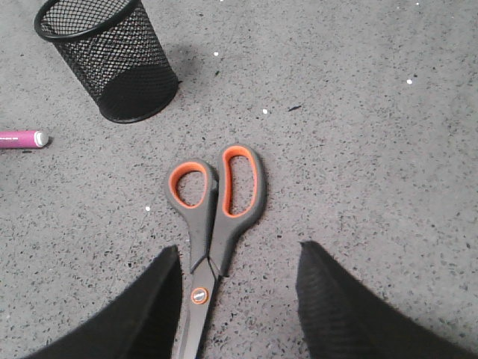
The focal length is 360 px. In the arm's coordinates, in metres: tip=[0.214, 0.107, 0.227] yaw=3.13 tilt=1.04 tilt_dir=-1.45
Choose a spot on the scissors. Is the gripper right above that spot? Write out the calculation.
Scissors: pixel (216, 228)
Spot straight below the gripper: (293, 352)
Offset right in the image ≈ -0.042 m
Offset up in the image ≈ 0.078 m
Image right, in the arm's axes = (cos(yaw), sin(yaw)) = (cos(3.13), sin(3.13)) = (-1.000, 0.012)
Image up, in the arm's axes = (-sin(yaw), cos(yaw)) = (-0.012, -1.000)
Move = offset right · image right + offset up · image up = -0.042 · (-1.000, 0.012) + 0.078 · (-0.012, -1.000) = (0.041, -0.079) m
Target = tip + move = (0.214, 0.107) + (0.041, -0.079) = (0.255, 0.028) m
Distance to move = √(0.041² + (-0.079)²) = 0.089 m
Lined up (within 0.02 m)? 0.089 ≥ 0.02, so no
